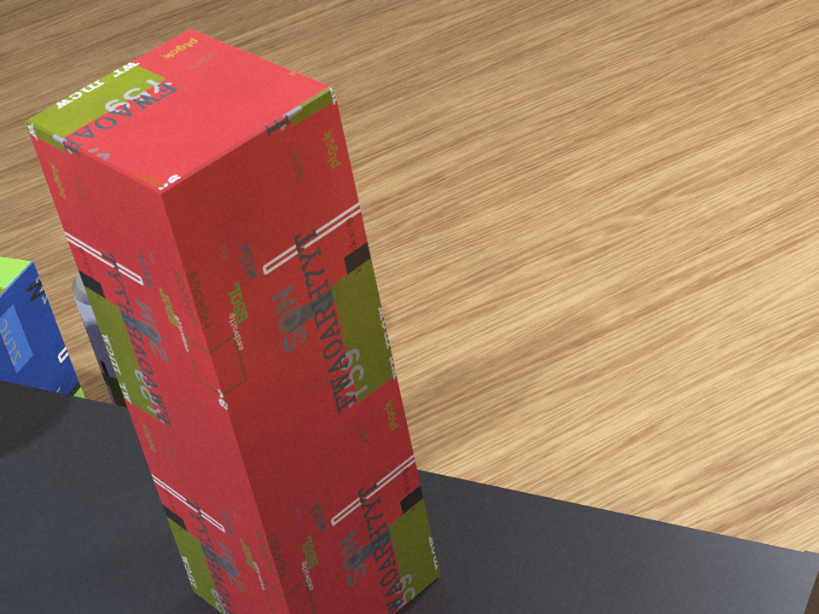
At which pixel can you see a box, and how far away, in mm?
(244,326), 501 mm

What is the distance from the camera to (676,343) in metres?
1.072

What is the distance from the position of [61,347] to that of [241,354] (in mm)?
453

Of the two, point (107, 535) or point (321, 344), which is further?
point (107, 535)

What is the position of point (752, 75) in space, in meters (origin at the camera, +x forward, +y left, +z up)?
(1.322, -0.283, 0.192)

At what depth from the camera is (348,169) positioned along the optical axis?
20.00 inches

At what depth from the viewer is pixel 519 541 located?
0.634 metres

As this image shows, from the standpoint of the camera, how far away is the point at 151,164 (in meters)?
0.471

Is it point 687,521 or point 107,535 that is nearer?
point 107,535

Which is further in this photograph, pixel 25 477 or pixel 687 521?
pixel 687 521

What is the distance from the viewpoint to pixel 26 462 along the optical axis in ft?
2.361

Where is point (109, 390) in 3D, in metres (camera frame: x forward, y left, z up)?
(1.044, 0.196, -0.054)

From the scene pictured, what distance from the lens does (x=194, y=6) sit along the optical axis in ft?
5.222

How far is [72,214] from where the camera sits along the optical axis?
51.8 centimetres

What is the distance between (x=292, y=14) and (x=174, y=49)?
3.402 feet

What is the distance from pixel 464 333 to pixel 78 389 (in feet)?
0.945

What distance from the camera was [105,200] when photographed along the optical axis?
49.2cm

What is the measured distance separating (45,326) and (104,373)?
0.122 metres
